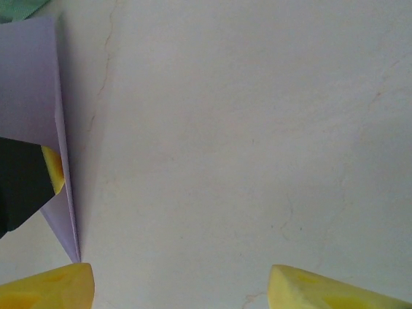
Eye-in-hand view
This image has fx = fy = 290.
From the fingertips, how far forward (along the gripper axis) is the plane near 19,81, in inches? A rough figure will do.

8 inches

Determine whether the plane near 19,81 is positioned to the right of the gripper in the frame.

No

